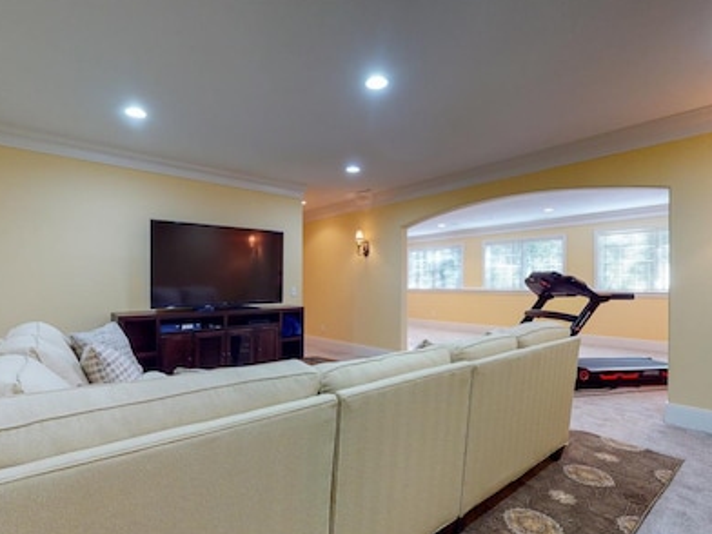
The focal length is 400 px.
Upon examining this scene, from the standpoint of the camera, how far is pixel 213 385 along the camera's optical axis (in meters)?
1.10

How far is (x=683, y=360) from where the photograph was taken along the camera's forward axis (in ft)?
11.1

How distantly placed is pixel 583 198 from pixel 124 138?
591cm

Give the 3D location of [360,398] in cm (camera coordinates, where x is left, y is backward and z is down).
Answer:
(-1, -132, 44)

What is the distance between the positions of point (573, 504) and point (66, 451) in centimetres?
231

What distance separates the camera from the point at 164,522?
89 cm

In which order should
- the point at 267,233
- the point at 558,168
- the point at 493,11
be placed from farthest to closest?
the point at 267,233
the point at 558,168
the point at 493,11

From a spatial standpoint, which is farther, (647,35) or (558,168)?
(558,168)

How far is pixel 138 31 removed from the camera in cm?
208

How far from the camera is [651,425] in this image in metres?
3.32

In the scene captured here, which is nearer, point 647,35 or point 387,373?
point 387,373

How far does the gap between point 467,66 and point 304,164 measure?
7.50ft

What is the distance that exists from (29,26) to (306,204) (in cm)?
462

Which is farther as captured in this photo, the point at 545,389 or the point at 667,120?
the point at 667,120

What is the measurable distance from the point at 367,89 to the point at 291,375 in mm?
2153

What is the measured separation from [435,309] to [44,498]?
9296 millimetres

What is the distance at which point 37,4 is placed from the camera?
1.87 metres

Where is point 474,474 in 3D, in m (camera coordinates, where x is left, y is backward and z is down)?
(-0.55, -1.86, 0.98)

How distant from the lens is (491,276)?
28.6ft

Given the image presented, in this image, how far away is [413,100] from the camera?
2.94 m

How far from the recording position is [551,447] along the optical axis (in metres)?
2.48

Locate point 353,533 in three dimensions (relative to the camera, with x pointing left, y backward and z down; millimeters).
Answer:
(15, -1340, 921)

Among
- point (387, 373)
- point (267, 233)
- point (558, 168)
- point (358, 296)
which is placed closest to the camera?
point (387, 373)
